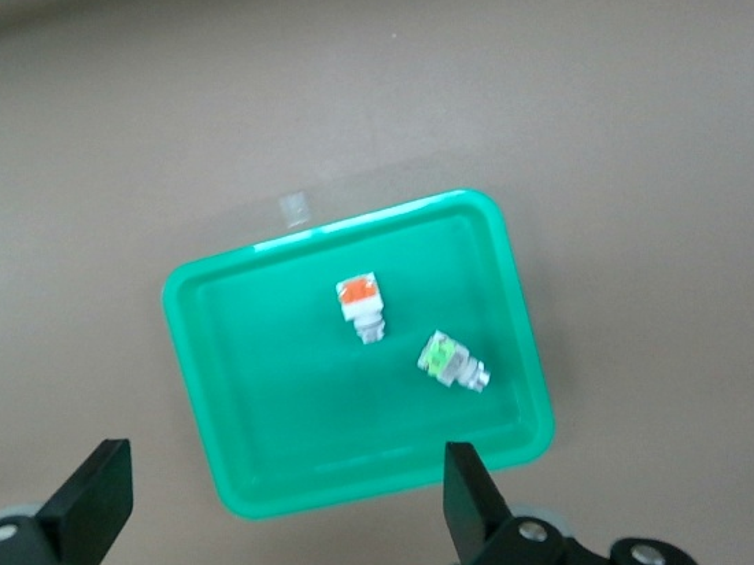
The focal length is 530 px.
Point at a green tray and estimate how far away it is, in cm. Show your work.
Location: (314, 418)
Opposite edges: (192, 405), (527, 316)
Apparent size = √((527 − 192)² + (405 − 316)²) = 347 px
Actual size ≈ 32.9 cm
Distance from the camera = focal length × actual size / apparent size = 530 × 32.9 / 347 = 50.3 cm
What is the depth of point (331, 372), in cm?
53.2
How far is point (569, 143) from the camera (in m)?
0.486
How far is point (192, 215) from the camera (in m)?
0.534
